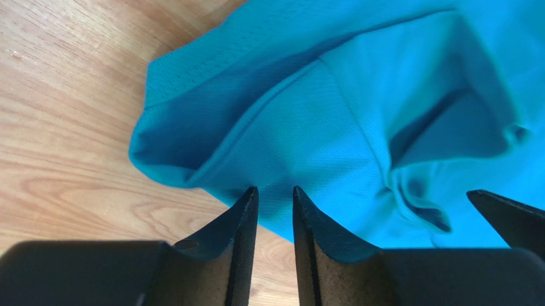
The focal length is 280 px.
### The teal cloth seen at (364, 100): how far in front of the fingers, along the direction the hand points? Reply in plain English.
For the fingertips to be even with the teal cloth seen at (364, 100), the arm must advance 3 centimeters.

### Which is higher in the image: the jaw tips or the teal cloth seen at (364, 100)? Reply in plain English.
The teal cloth seen at (364, 100) is higher in the image.

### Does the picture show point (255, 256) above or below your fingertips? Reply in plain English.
In the picture, point (255, 256) is below the fingertips.

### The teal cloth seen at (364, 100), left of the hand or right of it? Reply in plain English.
The lateral correction needed for the teal cloth seen at (364, 100) is to the right.

